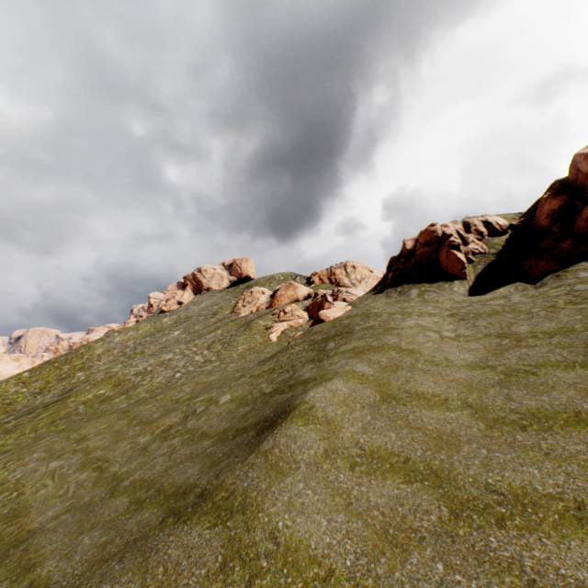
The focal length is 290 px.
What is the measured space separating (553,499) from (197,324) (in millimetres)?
69597

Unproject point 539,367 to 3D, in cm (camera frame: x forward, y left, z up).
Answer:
(974, -814, -245)

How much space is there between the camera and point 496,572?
4.23 metres

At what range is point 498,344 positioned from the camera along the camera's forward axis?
1257 cm

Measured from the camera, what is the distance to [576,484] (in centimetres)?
530

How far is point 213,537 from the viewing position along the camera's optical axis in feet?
19.7

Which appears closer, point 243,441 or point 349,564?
point 349,564

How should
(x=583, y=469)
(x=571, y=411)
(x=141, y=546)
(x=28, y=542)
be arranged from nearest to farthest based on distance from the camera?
(x=583, y=469)
(x=141, y=546)
(x=571, y=411)
(x=28, y=542)

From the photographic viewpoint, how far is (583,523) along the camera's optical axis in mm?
4582

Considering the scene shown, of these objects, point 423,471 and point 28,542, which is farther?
point 28,542

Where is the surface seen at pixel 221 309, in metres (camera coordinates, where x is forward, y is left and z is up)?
(77.88, 19.10, -4.02)

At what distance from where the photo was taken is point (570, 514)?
15.6 feet

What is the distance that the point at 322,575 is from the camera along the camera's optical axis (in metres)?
4.79

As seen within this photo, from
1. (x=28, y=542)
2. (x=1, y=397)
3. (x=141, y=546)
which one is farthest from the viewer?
(x=1, y=397)

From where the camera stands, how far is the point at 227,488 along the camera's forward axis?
723 cm

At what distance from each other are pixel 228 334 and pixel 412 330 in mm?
36499

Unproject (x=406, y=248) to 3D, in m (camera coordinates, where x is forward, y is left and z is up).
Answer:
(29.17, -11.17, 4.51)

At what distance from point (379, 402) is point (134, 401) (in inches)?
1073

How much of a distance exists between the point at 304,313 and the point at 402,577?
44.9 m

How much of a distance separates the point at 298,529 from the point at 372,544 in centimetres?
141

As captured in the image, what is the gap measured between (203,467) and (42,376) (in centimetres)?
6622

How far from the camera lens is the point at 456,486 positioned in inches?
235
